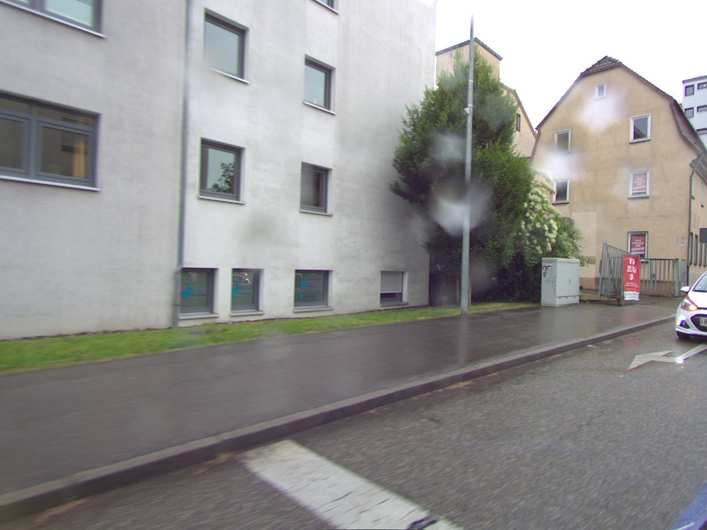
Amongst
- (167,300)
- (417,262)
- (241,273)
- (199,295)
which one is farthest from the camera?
(417,262)

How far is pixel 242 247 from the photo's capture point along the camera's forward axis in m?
11.1

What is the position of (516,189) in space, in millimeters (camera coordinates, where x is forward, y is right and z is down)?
(12824, 4868, -2157)

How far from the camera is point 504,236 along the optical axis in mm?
13205

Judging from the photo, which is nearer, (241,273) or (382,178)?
(241,273)

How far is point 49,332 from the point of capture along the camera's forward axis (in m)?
8.37

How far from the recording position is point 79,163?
907cm

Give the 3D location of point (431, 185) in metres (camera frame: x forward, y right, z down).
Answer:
(12.85, 2.33, -2.27)

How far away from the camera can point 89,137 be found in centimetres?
891

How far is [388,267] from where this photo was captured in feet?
48.7

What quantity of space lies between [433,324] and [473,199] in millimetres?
4800

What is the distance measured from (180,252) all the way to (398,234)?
25.1 ft

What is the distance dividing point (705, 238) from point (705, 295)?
16068mm

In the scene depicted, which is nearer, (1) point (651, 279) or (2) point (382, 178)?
(2) point (382, 178)

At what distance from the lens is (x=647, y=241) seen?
70.3 feet

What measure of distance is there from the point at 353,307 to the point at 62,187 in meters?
8.07

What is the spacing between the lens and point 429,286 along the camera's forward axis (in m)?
16.6

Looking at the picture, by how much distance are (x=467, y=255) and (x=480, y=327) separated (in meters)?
2.44

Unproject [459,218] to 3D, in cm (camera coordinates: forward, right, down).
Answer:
(1295, 319, -132)

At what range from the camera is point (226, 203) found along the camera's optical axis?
10.8 meters

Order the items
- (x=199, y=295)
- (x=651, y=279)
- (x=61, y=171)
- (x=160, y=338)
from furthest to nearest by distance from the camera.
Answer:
1. (x=651, y=279)
2. (x=199, y=295)
3. (x=61, y=171)
4. (x=160, y=338)

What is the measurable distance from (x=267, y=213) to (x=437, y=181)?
19.0ft

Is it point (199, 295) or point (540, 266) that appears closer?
point (199, 295)
